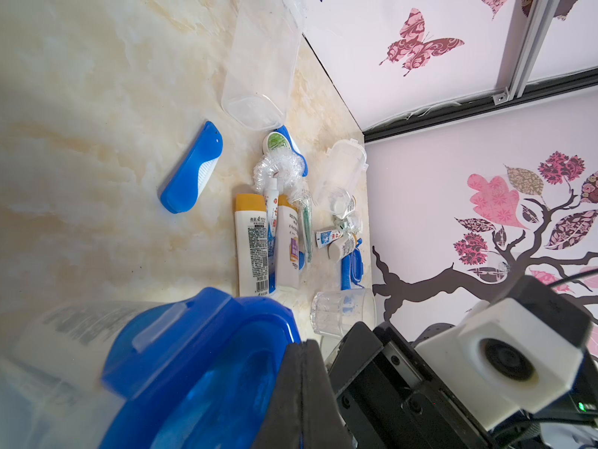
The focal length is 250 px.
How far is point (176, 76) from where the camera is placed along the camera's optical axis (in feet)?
0.75

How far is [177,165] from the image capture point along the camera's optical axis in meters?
0.23

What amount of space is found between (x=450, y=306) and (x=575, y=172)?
0.45 metres

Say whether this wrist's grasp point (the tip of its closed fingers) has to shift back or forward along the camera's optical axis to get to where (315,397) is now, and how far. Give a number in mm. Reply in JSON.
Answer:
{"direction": "back", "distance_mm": 28}

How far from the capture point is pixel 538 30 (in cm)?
50.8

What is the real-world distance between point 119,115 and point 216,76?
0.13 m

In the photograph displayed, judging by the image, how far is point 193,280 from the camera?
0.23m

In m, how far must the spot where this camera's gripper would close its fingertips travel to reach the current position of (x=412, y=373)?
0.11

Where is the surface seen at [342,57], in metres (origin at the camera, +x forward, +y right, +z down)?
(0.602, 0.106, -0.385)

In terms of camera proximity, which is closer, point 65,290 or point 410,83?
point 65,290

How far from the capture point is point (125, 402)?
0.259 feet

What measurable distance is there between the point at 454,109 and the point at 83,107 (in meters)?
0.92

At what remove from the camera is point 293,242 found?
12.81 inches

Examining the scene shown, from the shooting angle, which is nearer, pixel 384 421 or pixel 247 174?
pixel 384 421

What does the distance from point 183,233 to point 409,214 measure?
2.502 ft

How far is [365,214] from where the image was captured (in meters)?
0.79

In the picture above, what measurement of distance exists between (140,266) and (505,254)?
2.783ft

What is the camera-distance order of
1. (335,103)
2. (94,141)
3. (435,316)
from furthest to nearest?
1. (435,316)
2. (335,103)
3. (94,141)

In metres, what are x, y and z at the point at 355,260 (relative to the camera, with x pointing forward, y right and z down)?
(0.652, 0.146, 0.086)

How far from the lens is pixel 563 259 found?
0.63m

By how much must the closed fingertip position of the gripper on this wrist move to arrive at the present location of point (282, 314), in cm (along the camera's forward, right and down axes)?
(2.1, -0.8, -0.8)

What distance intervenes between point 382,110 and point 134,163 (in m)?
0.80

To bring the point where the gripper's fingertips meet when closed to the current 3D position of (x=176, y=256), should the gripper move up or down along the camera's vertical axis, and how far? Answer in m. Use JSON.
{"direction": "up", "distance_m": 0.022}

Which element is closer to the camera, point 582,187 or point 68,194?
point 68,194

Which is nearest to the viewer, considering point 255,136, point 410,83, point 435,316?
point 255,136

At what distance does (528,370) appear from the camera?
0.11 meters

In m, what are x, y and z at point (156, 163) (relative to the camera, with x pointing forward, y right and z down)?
(0.209, -0.119, -0.048)
